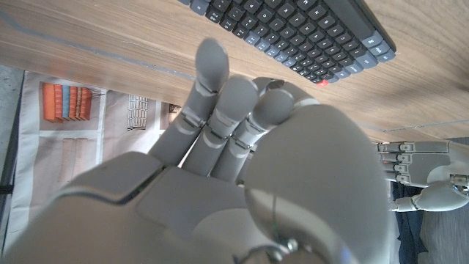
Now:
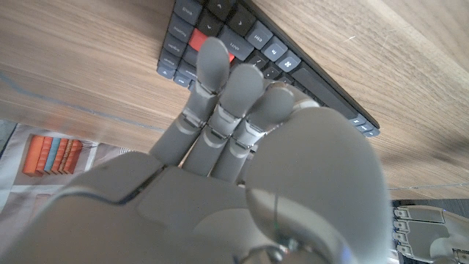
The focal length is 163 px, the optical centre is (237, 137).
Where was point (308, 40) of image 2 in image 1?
out of view
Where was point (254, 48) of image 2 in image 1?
out of view
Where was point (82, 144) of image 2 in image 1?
[91, 91]
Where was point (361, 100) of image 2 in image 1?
[381, 14]
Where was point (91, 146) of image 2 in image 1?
[101, 93]
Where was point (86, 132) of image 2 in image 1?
[93, 77]
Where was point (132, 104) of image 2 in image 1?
[133, 38]
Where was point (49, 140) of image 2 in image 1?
[59, 88]
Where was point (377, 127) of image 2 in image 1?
[393, 49]
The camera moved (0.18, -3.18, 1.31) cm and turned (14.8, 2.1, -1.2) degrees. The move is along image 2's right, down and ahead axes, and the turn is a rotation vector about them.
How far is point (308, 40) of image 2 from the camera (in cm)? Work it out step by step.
Same point in image 1: out of view, so can't triangulate
Estimated depth ≈ 15.6 cm
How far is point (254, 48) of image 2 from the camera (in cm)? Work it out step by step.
Same point in image 1: out of view, so can't triangulate
Estimated depth ≈ 15.5 cm
